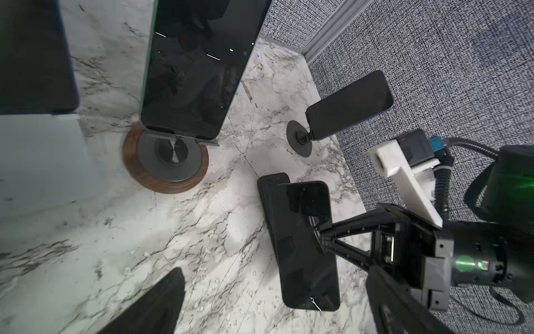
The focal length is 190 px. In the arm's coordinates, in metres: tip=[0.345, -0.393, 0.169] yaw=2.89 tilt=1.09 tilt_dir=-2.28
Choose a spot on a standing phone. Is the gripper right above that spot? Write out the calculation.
Standing phone: at (199, 66)
Spot straight below the gripper: (178, 275)
Error right in the picture ≈ -0.050 m, ignoring height (the point only appears right of the landing spot because of the viewpoint)
Error up in the picture ≈ 0.141 m
Picture right, in the arm's axes = (cos(yaw), sin(yaw)) = (cos(2.89), sin(2.89)) = (-0.969, 0.249)
Picture up, in the arm's axes = (-sin(yaw), cos(yaw)) = (-0.249, -0.969)
Move = error right · picture right + error up · picture up = -0.050 · (-0.969, 0.249) + 0.141 · (-0.249, -0.969) = (0.013, -0.149) m
New position = tip + move = (0.345, -0.393) + (0.013, -0.149) = (0.358, -0.542) m
Length of the move = √(0.013² + (-0.149)²) = 0.150 m
Lined up (within 0.02 m)? 0.150 ≥ 0.02, so no
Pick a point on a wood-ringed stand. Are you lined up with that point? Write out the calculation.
Wood-ringed stand: at (173, 156)
Spot straight below the gripper: (178, 275)
Error right in the picture ≈ -0.035 m
Error up in the picture ≈ 0.120 m
Picture right, in the arm's axes = (cos(yaw), sin(yaw)) = (cos(2.89), sin(2.89)) = (-0.969, 0.249)
Picture up, in the arm's axes = (-sin(yaw), cos(yaw)) = (-0.249, -0.969)
Move = error right · picture right + error up · picture up = -0.035 · (-0.969, 0.249) + 0.120 · (-0.249, -0.969) = (0.004, -0.125) m
New position = tip + move = (0.345, -0.393) + (0.004, -0.125) = (0.349, -0.518) m
Length of the move = √(0.004² + (-0.125)²) = 0.125 m
Lined up (within 0.02 m)? 0.125 ≥ 0.02, so no
